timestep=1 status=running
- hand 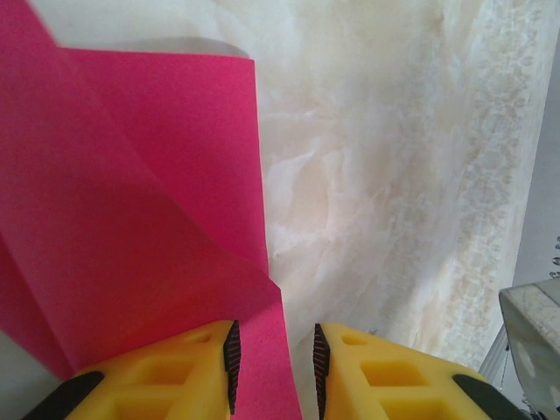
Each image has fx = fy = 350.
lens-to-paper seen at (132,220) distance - 6.9 cm.
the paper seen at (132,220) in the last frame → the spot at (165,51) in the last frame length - 3.5 cm.
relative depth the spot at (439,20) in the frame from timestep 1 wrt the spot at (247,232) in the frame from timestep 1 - 7.0 cm.
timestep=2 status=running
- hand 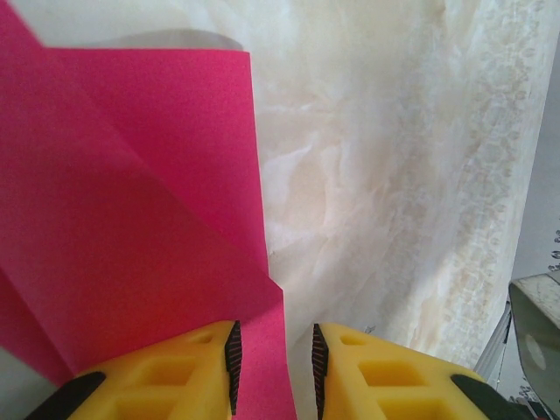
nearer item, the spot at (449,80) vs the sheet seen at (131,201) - The sheet seen at (131,201).
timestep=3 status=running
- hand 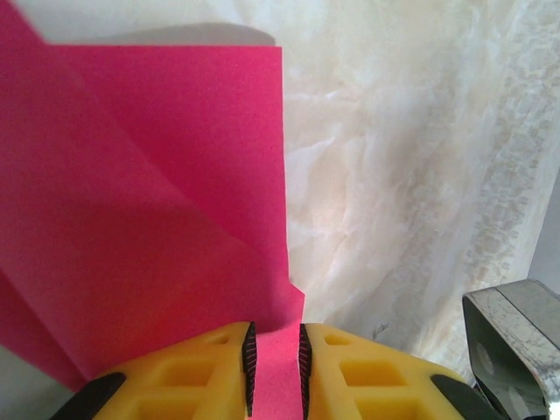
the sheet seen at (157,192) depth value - 6.5 cm.
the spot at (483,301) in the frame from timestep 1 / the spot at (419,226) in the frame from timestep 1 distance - 24.6 cm.
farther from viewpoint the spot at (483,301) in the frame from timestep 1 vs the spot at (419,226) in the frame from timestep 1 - The spot at (483,301) in the frame from timestep 1.
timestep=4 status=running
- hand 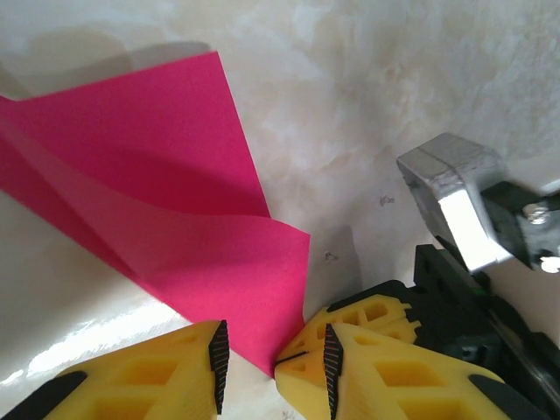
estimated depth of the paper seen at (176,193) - 11.5 cm.
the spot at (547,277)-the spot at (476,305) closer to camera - The spot at (547,277).
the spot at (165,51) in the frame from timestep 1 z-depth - 7.0 cm.
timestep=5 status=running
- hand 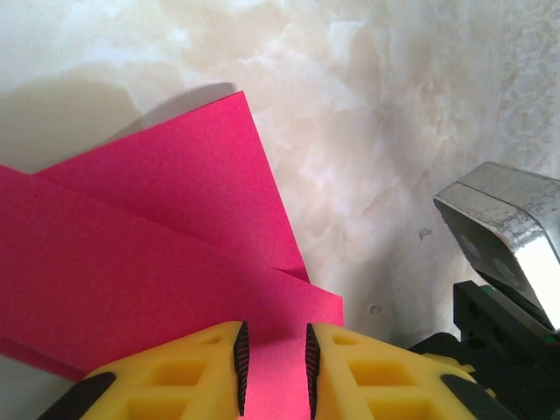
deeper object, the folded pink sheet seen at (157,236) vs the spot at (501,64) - The spot at (501,64).
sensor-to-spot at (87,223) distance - 6.4 cm.
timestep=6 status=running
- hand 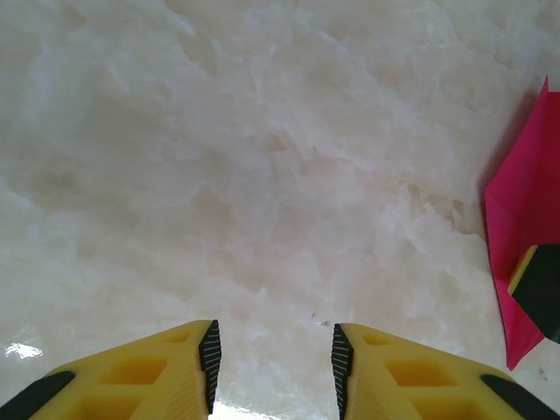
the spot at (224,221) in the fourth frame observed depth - 12.4 cm.
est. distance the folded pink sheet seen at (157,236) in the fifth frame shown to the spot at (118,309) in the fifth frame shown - 1.7 cm.
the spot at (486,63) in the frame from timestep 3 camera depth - 16.8 cm.
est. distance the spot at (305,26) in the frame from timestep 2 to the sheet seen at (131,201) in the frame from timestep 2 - 6.8 cm.
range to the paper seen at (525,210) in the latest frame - 24.7 cm.
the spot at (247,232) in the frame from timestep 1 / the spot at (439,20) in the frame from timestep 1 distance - 14.7 cm.
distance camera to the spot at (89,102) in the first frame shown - 6.0 cm.
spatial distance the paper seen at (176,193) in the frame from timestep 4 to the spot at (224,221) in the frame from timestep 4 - 2.0 cm.
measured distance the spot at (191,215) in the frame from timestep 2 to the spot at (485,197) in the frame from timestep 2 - 29.7 cm.
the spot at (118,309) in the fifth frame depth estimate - 7.0 cm.
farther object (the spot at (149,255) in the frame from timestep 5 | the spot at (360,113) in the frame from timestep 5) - The spot at (360,113) in the frame from timestep 5.
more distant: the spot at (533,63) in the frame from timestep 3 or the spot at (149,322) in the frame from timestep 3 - The spot at (533,63) in the frame from timestep 3.
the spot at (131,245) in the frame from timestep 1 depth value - 7.0 cm.
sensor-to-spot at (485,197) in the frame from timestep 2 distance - 29.5 cm.
